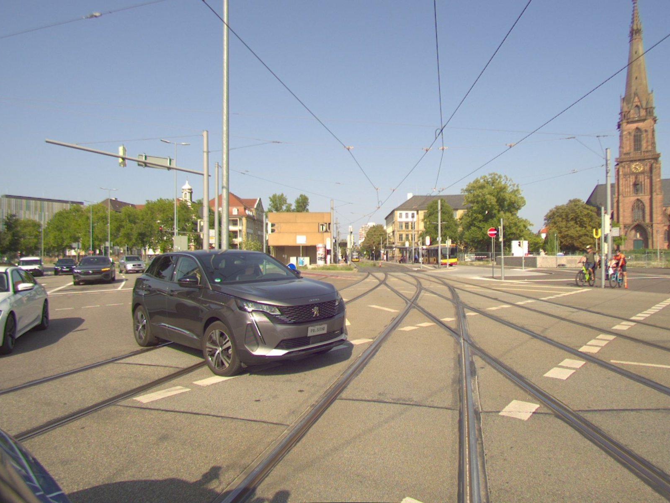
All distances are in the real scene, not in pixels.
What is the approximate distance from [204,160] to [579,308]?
16.4 metres

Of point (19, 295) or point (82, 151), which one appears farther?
point (82, 151)

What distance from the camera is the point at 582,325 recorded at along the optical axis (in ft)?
28.0

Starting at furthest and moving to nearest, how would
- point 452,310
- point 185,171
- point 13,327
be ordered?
point 185,171, point 452,310, point 13,327

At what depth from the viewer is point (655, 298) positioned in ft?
45.7

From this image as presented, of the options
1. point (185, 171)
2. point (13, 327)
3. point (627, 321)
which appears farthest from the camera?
point (185, 171)

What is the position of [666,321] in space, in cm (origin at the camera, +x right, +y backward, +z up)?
(745, -909, -152)

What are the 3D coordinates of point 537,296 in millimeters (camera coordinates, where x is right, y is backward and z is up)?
(7535, -15255, -1637)

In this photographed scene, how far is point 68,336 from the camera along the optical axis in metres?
8.79

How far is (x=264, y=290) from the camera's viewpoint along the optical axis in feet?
18.3

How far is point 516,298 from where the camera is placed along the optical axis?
1473 cm

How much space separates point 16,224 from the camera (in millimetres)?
50647

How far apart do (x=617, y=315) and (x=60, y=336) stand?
12.5 m

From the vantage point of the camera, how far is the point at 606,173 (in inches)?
963

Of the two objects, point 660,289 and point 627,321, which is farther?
point 660,289

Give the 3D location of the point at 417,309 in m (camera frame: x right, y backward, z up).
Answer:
(2.37, -11.90, -1.63)

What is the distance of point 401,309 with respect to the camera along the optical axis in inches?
471

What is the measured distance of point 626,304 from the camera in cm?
1230

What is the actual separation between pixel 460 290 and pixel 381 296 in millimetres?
4374

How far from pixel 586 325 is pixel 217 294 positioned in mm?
7567

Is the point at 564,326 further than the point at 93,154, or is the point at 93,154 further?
the point at 93,154

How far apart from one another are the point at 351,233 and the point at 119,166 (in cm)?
3032

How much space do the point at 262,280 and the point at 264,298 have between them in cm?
94
